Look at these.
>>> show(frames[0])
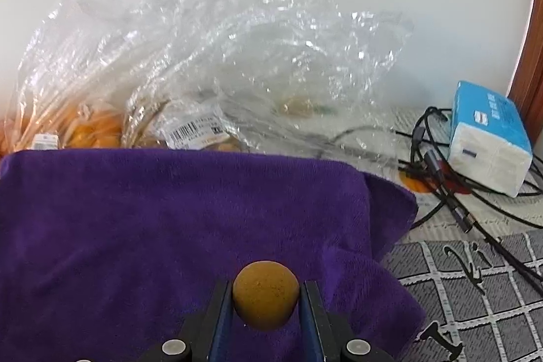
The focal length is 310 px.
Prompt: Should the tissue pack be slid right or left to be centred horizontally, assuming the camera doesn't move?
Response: left

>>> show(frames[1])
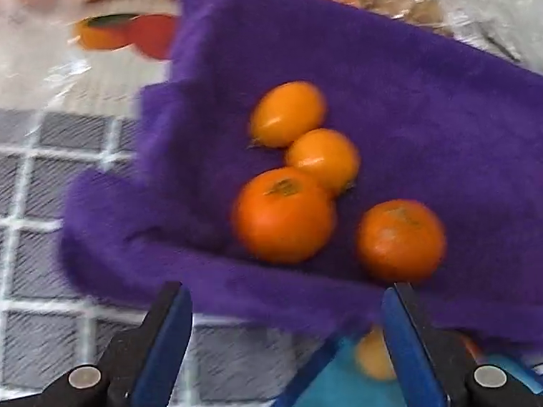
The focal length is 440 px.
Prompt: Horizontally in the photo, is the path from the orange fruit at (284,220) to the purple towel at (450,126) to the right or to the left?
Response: right

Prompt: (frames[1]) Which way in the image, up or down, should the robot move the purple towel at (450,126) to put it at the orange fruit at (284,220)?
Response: down

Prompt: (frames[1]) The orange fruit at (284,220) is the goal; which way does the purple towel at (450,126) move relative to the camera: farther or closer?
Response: closer

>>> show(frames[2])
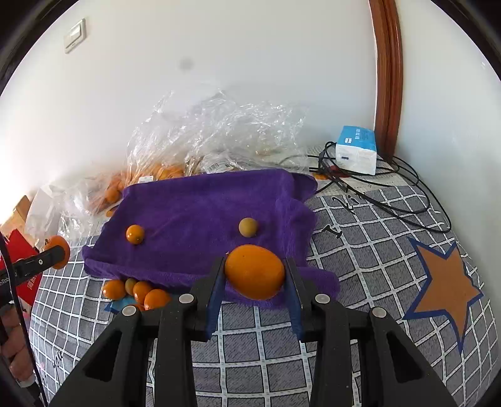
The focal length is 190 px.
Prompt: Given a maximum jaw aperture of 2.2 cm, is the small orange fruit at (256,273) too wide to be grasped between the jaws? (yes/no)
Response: yes

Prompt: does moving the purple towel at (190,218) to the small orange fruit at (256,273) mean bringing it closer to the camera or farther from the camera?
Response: closer

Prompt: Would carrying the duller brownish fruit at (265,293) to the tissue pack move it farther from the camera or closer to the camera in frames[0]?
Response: farther

